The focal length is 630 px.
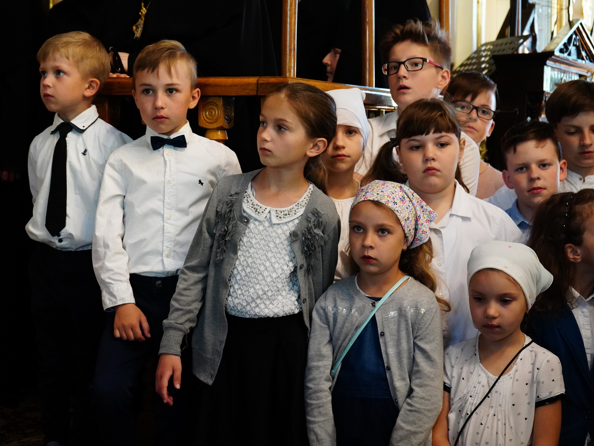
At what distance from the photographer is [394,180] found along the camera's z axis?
264 cm

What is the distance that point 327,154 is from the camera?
2577mm

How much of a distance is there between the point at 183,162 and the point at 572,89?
6.02 feet

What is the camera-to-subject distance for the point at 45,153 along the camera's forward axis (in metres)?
2.59

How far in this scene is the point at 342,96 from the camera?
264 centimetres

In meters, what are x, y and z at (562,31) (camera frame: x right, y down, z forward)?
(2.12, -1.53, 4.98)

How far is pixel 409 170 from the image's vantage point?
233cm

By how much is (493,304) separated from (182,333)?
1.05m

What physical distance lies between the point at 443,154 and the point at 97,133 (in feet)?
4.60

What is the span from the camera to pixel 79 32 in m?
2.66

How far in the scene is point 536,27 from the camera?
5.74 meters

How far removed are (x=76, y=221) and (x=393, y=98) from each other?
1531 mm

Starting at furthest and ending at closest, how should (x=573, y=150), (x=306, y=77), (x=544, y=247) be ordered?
1. (x=306, y=77)
2. (x=573, y=150)
3. (x=544, y=247)

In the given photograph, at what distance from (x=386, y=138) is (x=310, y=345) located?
4.11 ft

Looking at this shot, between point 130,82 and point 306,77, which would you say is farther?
point 306,77

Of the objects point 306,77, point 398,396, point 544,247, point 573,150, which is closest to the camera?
point 398,396

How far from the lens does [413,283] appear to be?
2107mm

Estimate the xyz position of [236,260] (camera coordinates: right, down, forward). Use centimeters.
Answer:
(-21, 13, 217)

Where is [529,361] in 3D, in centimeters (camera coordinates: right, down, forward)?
(76, 46, 205)

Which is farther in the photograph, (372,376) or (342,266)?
(342,266)

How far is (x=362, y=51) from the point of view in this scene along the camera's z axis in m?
3.32

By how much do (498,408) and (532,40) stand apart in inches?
152

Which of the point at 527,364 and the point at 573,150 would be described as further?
the point at 573,150
